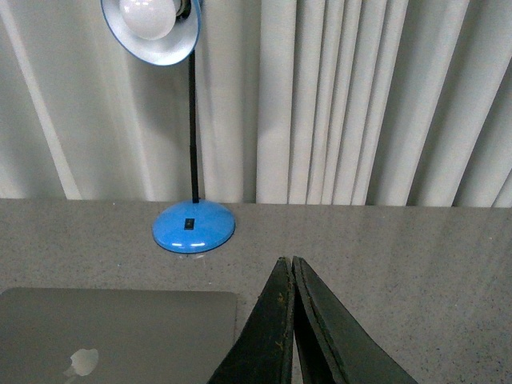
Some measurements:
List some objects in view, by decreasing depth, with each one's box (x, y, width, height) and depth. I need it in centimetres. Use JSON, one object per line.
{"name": "white curtain", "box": [0, 0, 512, 207], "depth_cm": 54.5}
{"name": "gray mat", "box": [0, 288, 236, 96], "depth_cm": 36.3}
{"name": "blue desk lamp", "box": [101, 0, 134, 254], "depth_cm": 35.4}

